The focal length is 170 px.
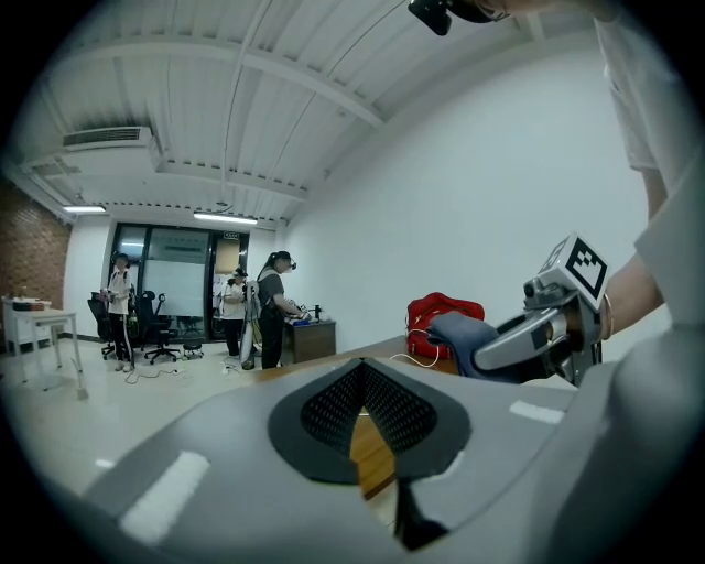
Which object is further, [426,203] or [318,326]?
[318,326]

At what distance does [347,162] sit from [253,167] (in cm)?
146.5

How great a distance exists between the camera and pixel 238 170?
1966mm

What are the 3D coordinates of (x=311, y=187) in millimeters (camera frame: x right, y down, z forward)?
(-787, -1626, 2650)

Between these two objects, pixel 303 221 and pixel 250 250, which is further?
pixel 250 250

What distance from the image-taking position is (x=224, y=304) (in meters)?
2.110

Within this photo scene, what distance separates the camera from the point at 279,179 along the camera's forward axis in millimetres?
2364

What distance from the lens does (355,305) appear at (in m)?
1.626

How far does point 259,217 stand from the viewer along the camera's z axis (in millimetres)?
3552

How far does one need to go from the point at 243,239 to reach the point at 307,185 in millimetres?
2234

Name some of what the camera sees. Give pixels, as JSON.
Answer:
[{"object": "cloth", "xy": [463, 329]}]

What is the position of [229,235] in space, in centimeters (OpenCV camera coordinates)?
(-303.4, -108.6, 336.8)

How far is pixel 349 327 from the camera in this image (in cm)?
167.8

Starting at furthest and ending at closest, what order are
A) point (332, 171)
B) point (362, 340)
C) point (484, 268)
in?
point (332, 171), point (362, 340), point (484, 268)

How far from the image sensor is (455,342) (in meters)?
0.161

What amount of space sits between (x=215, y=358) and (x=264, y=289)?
72.82 inches

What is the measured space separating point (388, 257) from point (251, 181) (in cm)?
246.8

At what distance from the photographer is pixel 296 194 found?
8.550 feet
